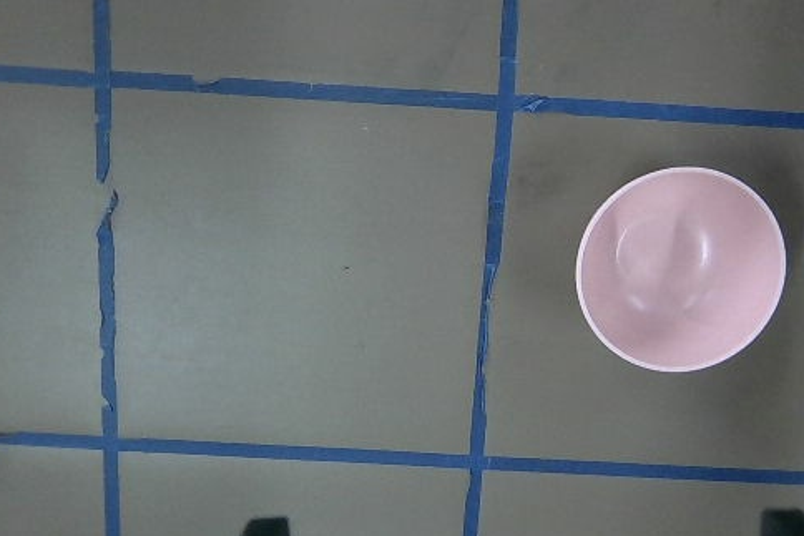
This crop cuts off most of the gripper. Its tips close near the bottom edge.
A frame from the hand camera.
[request] Is the fingertip distance to the bowl at (680, 272) shorter than 16 cm? Return a boolean.
[reply] false
